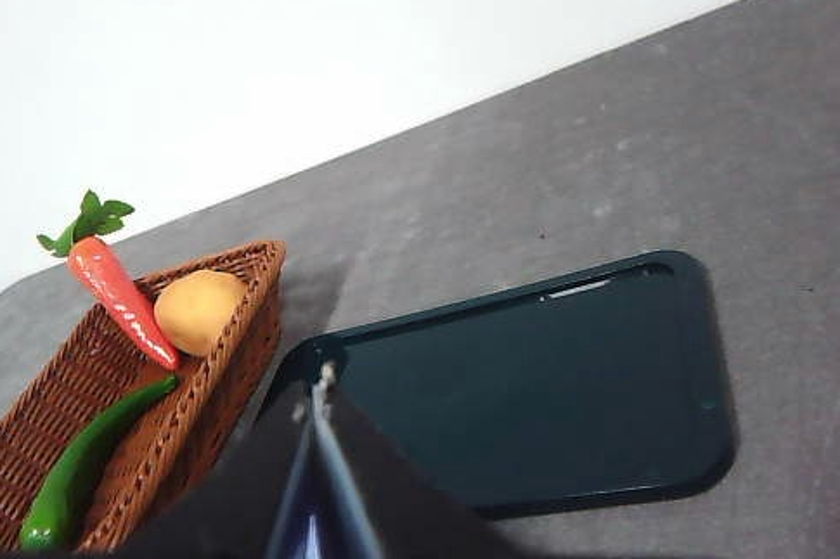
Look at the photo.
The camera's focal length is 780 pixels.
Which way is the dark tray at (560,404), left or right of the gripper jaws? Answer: Right, I think.
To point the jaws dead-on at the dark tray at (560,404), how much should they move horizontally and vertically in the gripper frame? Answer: The gripper should go 0.120 meters right and 0.136 meters down.
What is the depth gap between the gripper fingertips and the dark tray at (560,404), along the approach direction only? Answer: The dark tray at (560,404) is 0.225 meters ahead.
